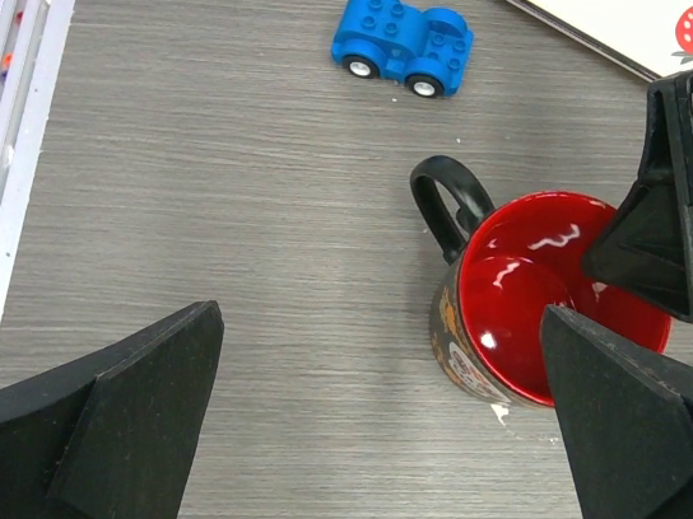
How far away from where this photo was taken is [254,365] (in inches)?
14.03

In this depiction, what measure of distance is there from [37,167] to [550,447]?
1.280 ft

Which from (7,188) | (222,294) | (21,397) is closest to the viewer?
(21,397)

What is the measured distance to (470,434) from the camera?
343 mm

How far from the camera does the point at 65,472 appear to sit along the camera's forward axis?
3.21 inches

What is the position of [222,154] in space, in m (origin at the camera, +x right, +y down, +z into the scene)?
(-0.086, -0.074, 0.391)

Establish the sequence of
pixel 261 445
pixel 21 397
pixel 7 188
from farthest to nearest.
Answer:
pixel 7 188, pixel 261 445, pixel 21 397

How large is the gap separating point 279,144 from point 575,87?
22.5cm

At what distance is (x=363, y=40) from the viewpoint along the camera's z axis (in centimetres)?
37.6

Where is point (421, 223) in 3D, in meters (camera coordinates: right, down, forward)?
(0.052, -0.025, 0.377)

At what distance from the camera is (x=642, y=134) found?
390 mm

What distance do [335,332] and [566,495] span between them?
0.18m

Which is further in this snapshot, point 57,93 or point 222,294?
point 57,93

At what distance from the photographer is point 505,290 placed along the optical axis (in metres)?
0.32

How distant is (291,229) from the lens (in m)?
0.38

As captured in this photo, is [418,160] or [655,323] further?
[418,160]

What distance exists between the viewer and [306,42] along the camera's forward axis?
412 mm

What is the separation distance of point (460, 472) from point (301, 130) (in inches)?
9.96

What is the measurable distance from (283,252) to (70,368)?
0.27 metres

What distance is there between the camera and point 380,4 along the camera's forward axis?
1.221 feet

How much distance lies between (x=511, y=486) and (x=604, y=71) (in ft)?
1.01

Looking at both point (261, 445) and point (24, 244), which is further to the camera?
point (24, 244)

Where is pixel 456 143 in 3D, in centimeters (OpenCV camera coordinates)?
(8.0, -8.4, 39.0)
